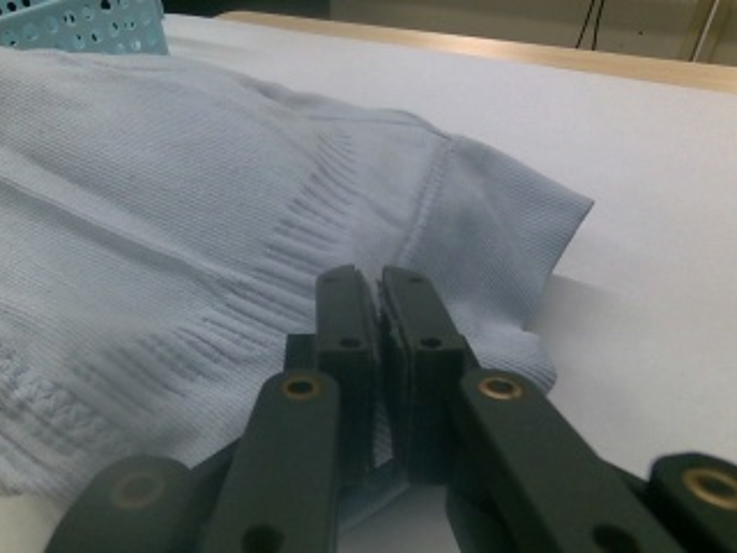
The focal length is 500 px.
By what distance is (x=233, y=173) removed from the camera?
14.5 centimetres

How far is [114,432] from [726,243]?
0.249 m

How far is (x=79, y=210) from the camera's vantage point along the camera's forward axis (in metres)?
0.131

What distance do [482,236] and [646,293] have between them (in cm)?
8.3

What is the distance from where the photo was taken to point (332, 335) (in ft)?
0.272

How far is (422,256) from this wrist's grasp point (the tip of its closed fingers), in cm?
4.6

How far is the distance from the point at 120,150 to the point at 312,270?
0.220 ft

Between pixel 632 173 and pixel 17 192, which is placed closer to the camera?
pixel 17 192

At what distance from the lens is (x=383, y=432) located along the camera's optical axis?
0.092 meters

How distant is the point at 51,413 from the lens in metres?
0.095

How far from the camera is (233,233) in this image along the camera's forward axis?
13.7cm

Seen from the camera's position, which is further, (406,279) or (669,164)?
(669,164)

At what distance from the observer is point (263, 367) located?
0.118 m

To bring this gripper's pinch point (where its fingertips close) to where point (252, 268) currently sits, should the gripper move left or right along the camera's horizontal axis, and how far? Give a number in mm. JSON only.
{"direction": "left", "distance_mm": 30}

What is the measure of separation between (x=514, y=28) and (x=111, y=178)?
151.8cm

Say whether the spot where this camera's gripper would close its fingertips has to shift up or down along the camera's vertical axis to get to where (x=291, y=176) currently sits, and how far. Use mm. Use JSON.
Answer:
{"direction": "up", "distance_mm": 37}

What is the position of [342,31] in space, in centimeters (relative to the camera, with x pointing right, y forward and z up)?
(-3.0, 54.0, 26.6)

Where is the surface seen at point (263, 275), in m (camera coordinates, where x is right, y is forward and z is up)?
(-0.029, 0.134, 0.000)

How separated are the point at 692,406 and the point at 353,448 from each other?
142mm

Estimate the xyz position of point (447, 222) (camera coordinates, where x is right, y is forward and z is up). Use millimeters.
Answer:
(25, 165, 17)

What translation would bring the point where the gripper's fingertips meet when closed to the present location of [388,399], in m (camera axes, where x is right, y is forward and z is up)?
(0.005, -0.023, -0.016)

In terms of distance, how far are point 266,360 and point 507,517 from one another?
0.242ft

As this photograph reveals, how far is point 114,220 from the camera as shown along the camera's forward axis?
133 mm

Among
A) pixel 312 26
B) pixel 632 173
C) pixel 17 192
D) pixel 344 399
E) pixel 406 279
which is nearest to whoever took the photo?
pixel 344 399

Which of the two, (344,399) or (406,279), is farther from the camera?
(406,279)

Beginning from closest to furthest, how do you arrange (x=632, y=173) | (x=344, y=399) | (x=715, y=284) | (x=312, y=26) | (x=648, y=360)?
(x=344, y=399), (x=648, y=360), (x=715, y=284), (x=632, y=173), (x=312, y=26)

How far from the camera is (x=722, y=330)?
0.194m
